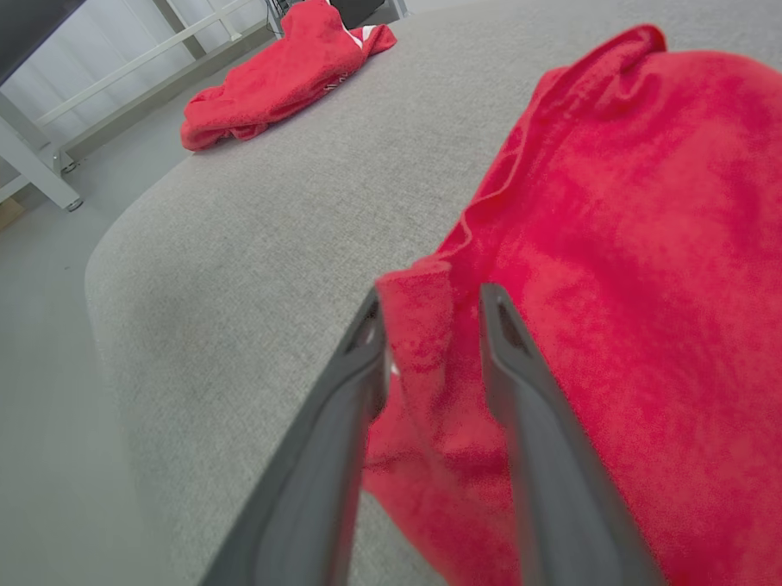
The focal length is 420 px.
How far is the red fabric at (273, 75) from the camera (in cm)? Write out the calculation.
Real size ~ 18.2 cm
Opposite edges: (182, 142), (342, 26)
Apparent size = sqrt((342 - 182)**2 + (142 - 26)**2) = 198 px
Depth = focal length * real size / apparent size = 420 * 18.2 / 198 = 38.6 cm
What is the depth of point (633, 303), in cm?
10.0
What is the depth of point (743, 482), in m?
0.08
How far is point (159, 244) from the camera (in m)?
0.30
